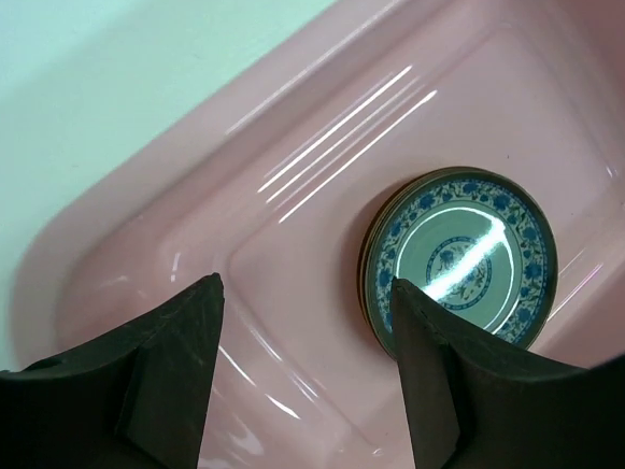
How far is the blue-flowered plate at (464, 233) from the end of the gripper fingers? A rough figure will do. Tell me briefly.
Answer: Right now, the blue-flowered plate at (464, 233) is 18 centimeters from the gripper tips.
